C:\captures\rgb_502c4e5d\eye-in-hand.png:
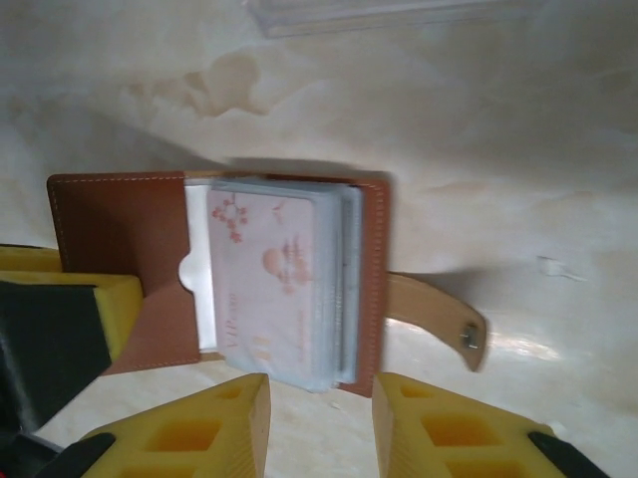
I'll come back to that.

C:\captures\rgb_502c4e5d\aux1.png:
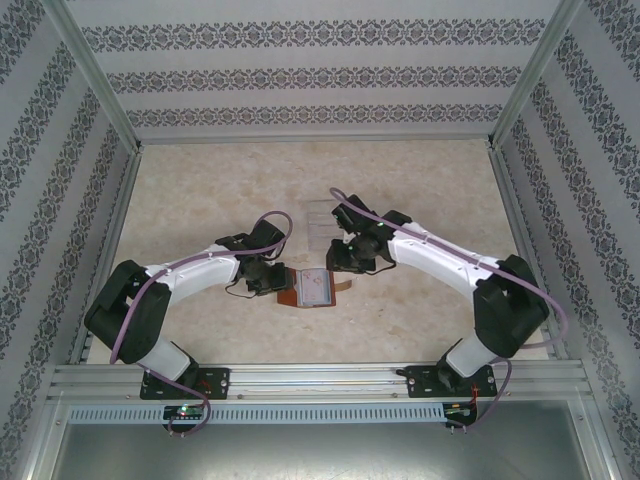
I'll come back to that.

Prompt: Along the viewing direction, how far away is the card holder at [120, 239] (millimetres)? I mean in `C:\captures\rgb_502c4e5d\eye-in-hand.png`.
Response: About 185mm.

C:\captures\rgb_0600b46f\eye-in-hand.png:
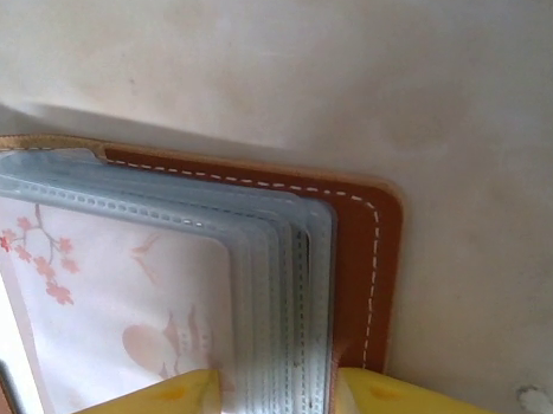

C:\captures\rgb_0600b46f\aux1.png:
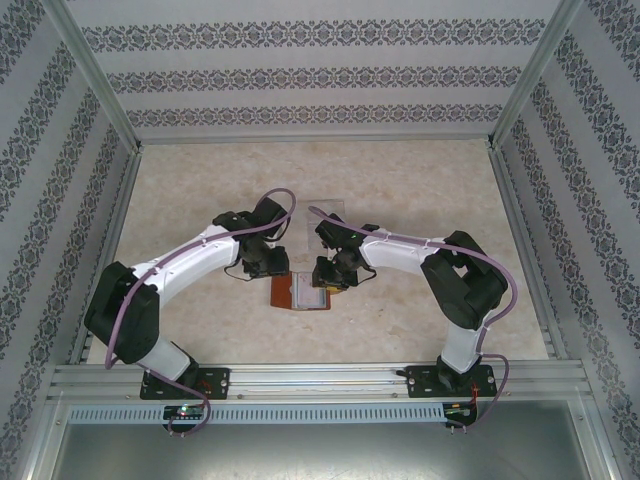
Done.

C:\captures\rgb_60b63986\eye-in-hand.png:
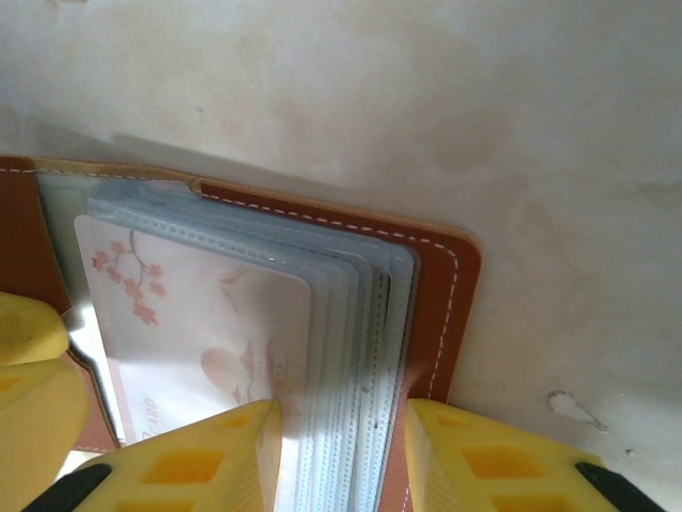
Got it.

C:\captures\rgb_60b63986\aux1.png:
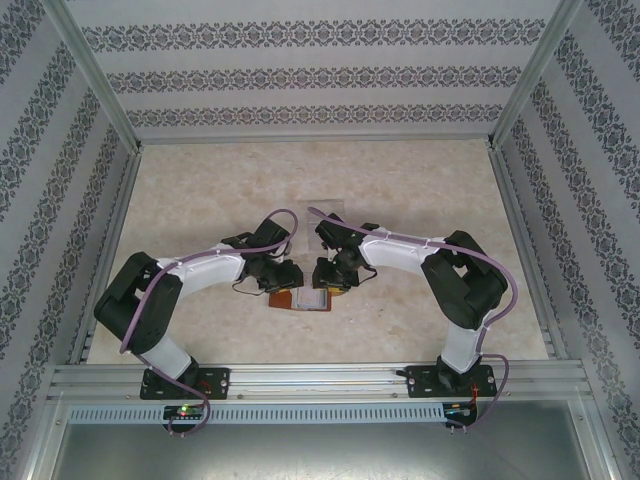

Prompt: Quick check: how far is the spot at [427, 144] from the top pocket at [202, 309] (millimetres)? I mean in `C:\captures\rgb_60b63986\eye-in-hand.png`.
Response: About 54mm.

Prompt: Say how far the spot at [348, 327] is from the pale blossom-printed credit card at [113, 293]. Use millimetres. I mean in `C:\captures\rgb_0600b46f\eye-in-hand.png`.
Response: About 45mm.

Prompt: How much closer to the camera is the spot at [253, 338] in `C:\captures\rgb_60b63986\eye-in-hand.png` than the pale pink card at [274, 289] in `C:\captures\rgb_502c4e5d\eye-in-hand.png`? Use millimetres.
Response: 100mm.

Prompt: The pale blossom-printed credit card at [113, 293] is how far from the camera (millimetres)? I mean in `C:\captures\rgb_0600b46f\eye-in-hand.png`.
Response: About 89mm.

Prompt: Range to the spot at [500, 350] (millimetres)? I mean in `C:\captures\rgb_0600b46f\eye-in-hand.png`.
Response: About 80mm.

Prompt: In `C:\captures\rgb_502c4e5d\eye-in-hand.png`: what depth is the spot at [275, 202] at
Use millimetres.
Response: About 168mm.

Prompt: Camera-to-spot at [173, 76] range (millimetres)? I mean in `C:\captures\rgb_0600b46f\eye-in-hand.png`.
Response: About 82mm.

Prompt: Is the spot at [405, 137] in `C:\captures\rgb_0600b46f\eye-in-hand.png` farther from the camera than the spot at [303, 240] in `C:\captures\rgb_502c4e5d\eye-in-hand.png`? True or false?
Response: False.

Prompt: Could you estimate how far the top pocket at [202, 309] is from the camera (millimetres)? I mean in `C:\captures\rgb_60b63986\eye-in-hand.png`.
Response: About 85mm.

